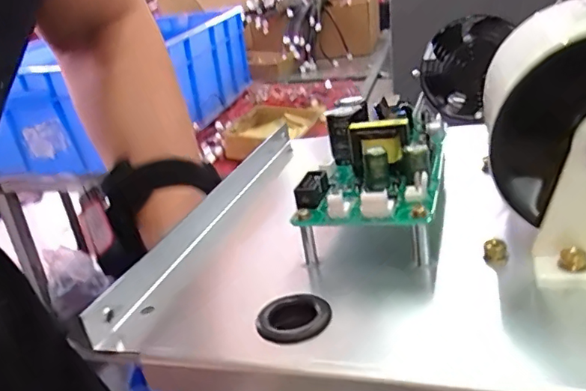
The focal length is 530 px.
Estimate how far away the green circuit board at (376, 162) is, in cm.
22.1
